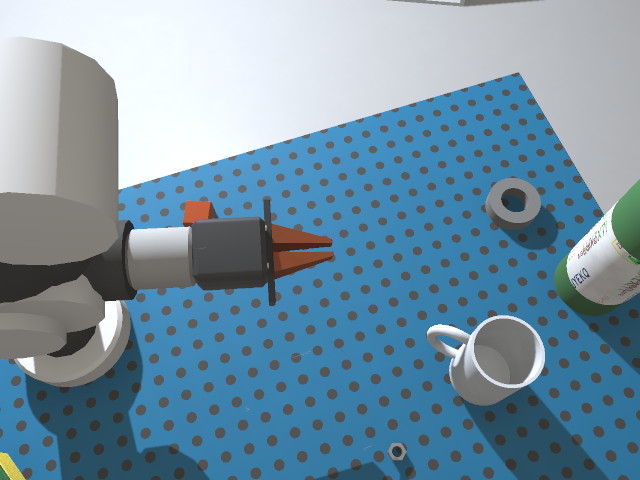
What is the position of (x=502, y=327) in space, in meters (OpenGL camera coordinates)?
(0.176, -0.084, -0.561)

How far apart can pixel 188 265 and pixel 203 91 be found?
1372mm

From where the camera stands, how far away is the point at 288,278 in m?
0.669

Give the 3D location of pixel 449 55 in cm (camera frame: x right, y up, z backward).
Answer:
(40.0, 57.0, -179.7)

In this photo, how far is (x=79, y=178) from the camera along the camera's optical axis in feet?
1.008

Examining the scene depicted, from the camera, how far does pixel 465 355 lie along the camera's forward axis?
545 mm

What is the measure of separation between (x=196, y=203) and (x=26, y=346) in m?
0.245

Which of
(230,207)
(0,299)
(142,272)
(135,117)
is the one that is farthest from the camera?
(135,117)

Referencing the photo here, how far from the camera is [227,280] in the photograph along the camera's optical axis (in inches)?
19.78

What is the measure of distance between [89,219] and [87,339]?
328mm

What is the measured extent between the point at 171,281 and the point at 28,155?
0.733ft

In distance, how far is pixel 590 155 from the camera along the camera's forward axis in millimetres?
1641

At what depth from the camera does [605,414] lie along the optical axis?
0.601m

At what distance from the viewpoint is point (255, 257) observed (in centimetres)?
50.0

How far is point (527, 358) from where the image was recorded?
56.0 cm

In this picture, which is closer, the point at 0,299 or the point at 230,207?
the point at 0,299

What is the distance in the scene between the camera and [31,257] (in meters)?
0.351

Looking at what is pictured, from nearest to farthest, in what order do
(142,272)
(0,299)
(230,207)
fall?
(0,299) → (142,272) → (230,207)

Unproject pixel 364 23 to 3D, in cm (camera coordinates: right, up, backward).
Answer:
(14.2, 69.1, -185.7)

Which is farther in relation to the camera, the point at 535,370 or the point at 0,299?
the point at 535,370

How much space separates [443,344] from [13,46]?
462 mm

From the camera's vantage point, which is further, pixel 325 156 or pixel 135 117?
pixel 135 117

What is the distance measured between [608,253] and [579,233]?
0.154 meters
